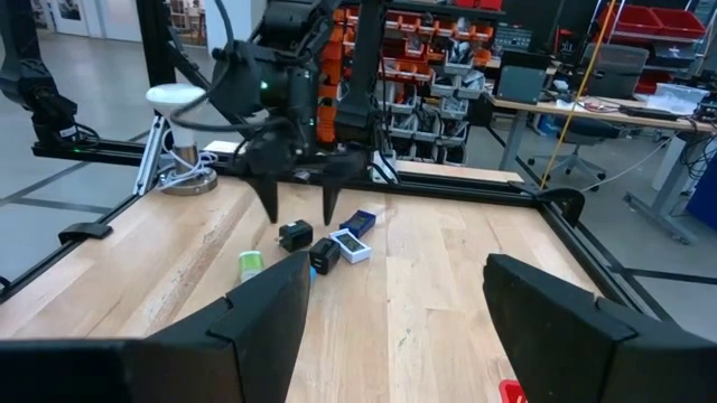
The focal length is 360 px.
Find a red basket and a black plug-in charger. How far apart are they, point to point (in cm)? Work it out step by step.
Red basket: at (680, 22), depth ≈ 372.3 cm
Black plug-in charger: at (297, 231), depth ≈ 51.4 cm
Difference in the image plane ≈ 389.9 cm
Depth difference = 372.3 - 51.4 = 320.9 cm
Distance = √(difference in the image plane² + depth difference²) = √(389.9² + 320.9²) = 505.0 cm
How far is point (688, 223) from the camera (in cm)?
267.2
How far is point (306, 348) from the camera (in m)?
0.377
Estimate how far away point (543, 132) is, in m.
3.709
